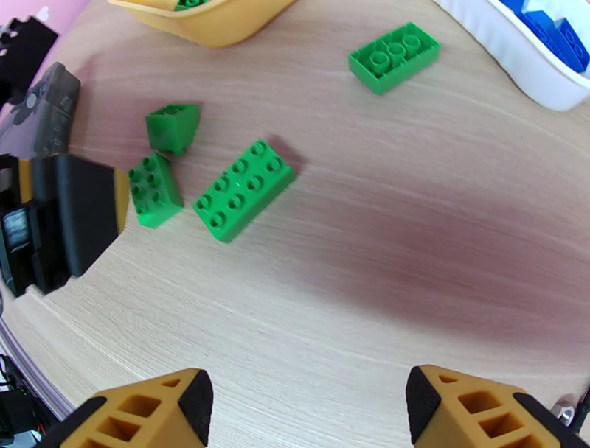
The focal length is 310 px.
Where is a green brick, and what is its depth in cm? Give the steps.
Location: (257, 177)
Edges: (207, 226), (279, 156)
Span in the image = sqrt((279 - 207)**2 + (226 - 156)**2) = 100 px
True span ~ 6.1 cm
Depth = focal length * true span / span in the image = 310 * 6.1 / 100 = 18.9 cm
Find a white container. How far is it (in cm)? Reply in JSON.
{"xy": [535, 68], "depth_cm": 13.8}
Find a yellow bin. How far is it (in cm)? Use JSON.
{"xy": [217, 22], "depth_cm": 19.0}
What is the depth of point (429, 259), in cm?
17.9
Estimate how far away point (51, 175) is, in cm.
10.0
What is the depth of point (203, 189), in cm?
21.5
